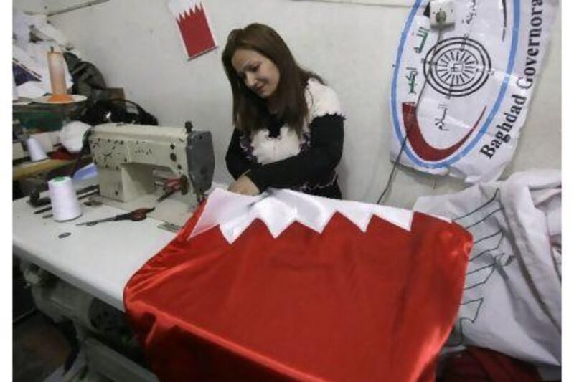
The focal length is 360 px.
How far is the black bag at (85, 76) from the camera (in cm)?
209.8
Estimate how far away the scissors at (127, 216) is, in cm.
117.9
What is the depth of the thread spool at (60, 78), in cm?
125.7
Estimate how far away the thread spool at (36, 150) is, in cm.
169.5
